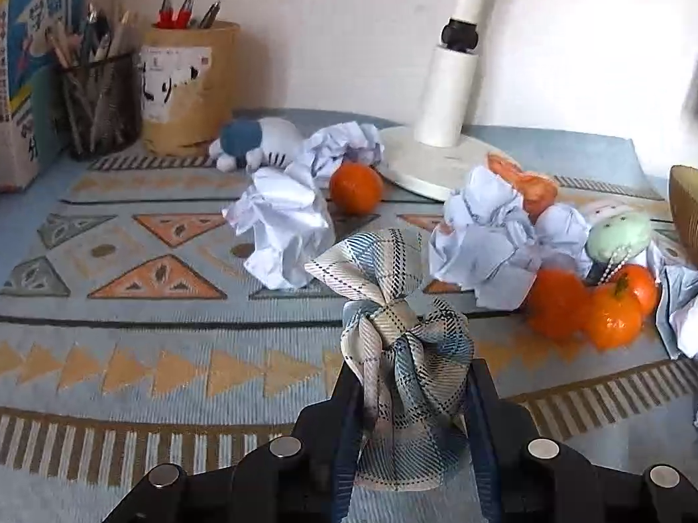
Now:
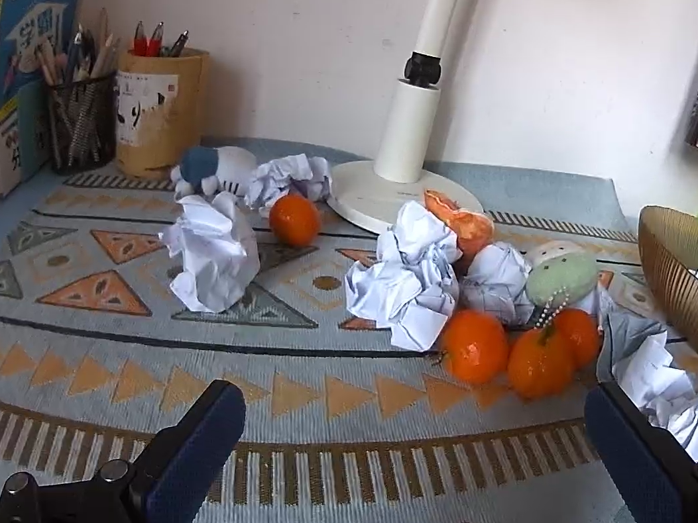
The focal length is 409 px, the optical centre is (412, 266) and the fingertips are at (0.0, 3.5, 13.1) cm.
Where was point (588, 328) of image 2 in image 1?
[648, 281]
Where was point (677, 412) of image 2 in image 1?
out of view
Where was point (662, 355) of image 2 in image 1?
out of view
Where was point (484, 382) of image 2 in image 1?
[567, 335]
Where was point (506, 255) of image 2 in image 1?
[569, 215]
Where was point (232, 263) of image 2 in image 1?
[315, 235]
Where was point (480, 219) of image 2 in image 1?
[547, 181]
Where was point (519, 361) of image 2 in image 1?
[596, 314]
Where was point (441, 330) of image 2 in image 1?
[530, 288]
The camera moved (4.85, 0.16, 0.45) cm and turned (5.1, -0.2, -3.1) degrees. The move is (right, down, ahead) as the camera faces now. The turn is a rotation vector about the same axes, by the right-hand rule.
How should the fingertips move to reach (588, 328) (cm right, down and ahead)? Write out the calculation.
In image 1: (648, 281)
Lens distortion: too large to triangulate
Depth: about 23.2 cm
Right of the camera: about 10.8 cm
Down from the camera: about 3.8 cm
Offset = (right, down, depth) - fingertips = (10.8, 3.8, 23.2) - (0.0, 3.5, 13.1) = (10.8, 0.3, 10.1) cm
Between the fingers? no
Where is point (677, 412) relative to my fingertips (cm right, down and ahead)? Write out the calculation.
In image 1: out of view, so can't triangulate
Depth: about 16.8 cm
Right of the camera: about 13.7 cm
Down from the camera: about 7.5 cm
Offset = (right, down, depth) - fingertips = (13.7, 7.5, 16.8) - (0.0, 3.5, 13.1) = (13.7, 4.0, 3.7) cm
Between the fingers? no
